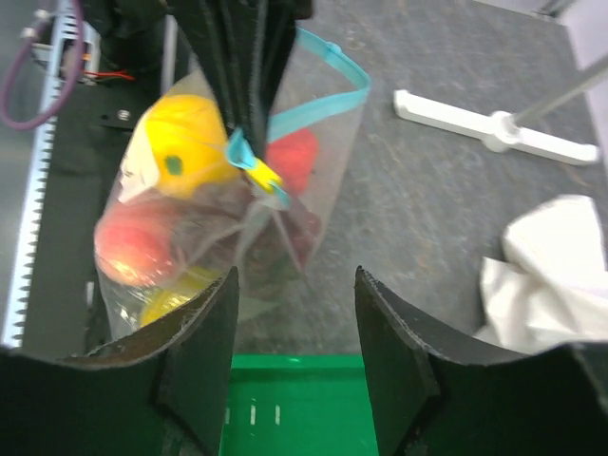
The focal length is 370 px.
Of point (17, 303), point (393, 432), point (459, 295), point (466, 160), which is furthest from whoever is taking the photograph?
point (466, 160)

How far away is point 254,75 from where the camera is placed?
158mm

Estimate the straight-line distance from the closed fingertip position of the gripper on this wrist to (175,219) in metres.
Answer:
0.135

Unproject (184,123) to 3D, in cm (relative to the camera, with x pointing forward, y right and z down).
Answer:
(23.0, -7.3, -6.6)

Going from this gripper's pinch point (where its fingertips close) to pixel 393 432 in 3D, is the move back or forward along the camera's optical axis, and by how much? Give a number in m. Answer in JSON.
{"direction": "back", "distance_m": 0.056}

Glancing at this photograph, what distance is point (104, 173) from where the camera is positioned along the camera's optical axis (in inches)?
15.41

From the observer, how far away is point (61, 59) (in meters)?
0.414

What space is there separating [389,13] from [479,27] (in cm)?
18.2

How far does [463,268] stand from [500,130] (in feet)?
0.720

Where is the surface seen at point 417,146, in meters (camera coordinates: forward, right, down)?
(0.529, 0.165, -0.117)

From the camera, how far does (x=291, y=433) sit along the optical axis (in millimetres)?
377

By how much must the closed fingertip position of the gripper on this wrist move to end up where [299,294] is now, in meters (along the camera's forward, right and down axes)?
(0.273, -0.001, 0.053)

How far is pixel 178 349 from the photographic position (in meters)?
0.077

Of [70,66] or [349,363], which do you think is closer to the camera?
[349,363]

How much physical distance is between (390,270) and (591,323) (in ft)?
0.667

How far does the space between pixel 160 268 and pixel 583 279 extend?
52.2cm

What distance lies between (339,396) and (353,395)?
1.7 cm

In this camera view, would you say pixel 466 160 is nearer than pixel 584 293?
No

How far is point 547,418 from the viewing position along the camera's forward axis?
40 mm

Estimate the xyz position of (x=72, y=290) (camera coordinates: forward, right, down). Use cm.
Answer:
(35.4, -22.1, 5.9)

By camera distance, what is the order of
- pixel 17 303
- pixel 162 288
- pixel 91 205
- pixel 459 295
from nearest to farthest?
pixel 162 288, pixel 17 303, pixel 91 205, pixel 459 295

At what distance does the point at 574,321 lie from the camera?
359 mm

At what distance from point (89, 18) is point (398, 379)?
410 millimetres

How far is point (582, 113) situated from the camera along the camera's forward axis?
26.09 inches

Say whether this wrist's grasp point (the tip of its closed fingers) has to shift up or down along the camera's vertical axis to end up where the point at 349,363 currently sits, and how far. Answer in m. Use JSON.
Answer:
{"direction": "down", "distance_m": 0.108}

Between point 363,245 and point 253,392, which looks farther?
point 363,245

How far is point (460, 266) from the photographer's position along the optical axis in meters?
0.495
